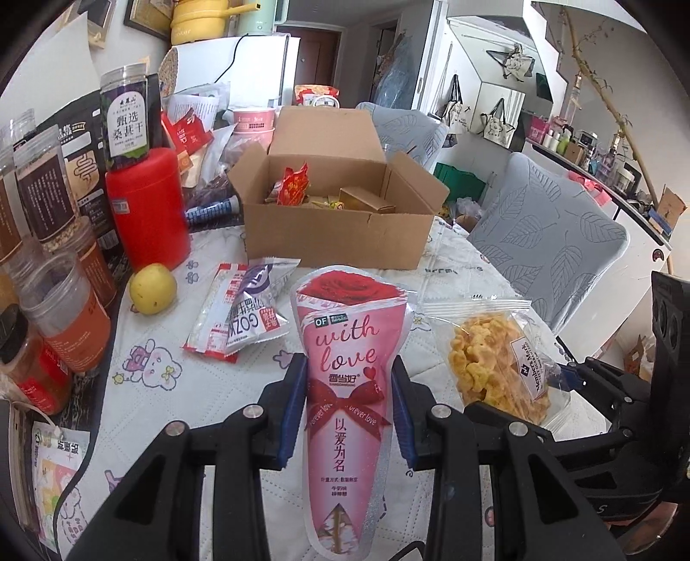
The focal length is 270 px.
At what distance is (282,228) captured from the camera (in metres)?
0.288

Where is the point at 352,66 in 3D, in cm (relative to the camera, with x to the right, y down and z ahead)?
(10.2, -282.9, 243.1)

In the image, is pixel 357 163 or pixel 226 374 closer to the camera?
pixel 226 374

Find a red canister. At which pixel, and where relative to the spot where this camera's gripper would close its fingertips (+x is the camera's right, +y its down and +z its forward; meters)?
[149,207], offset (-0.219, -0.130, 0.098)

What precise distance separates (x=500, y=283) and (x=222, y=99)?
695 mm

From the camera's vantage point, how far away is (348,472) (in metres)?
0.087

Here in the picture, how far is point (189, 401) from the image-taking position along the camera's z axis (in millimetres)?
185

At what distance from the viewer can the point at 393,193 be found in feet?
1.475

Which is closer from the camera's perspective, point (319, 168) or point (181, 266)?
point (181, 266)

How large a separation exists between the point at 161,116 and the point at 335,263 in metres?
0.367

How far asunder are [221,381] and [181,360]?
0.161 feet

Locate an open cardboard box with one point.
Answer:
[341, 207]

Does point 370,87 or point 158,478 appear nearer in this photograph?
point 158,478

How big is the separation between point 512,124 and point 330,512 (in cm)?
292.1

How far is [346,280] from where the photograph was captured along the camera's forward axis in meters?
0.147

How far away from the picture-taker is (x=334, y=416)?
0.099 m

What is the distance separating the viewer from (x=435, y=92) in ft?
4.941

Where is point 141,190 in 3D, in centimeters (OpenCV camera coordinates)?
(-22.0, -11.0, 20.9)

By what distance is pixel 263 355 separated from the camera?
0.233 metres

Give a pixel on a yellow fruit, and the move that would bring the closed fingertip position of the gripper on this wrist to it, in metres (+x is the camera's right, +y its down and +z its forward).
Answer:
(153, 288), offset (-0.196, -0.039, 0.092)
